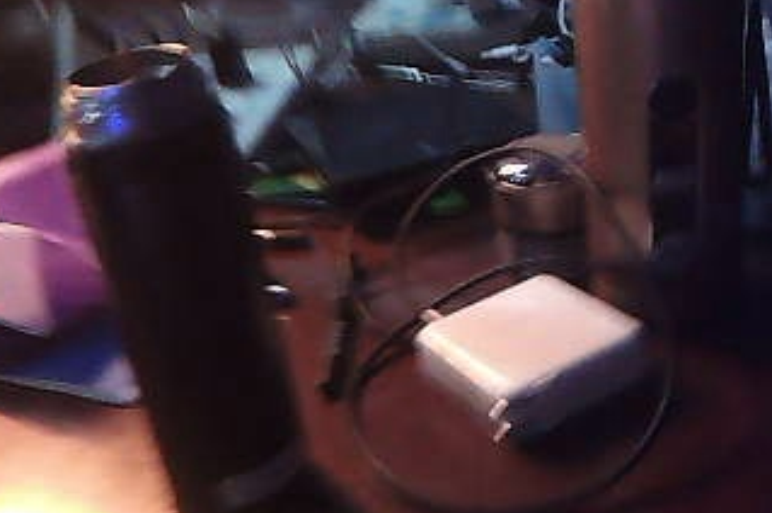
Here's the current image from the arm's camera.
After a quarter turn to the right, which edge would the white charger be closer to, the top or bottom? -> bottom
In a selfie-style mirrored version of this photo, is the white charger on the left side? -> yes
